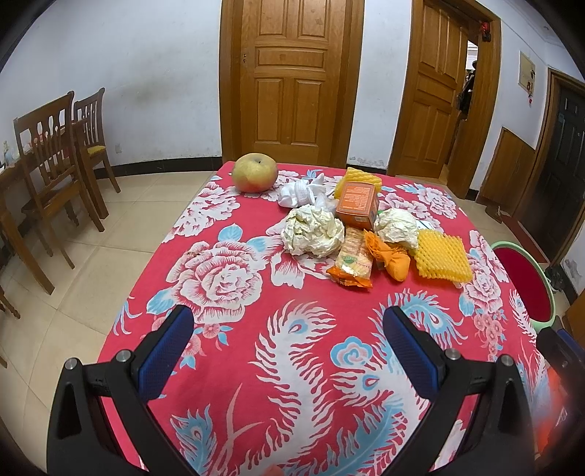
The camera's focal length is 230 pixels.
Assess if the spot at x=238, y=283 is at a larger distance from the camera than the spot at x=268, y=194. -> No.
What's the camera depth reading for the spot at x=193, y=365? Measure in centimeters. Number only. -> 15.5
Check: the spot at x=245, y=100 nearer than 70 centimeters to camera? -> No.
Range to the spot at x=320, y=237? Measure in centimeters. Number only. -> 24.8
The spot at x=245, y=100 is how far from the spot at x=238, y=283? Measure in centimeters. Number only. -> 178.5
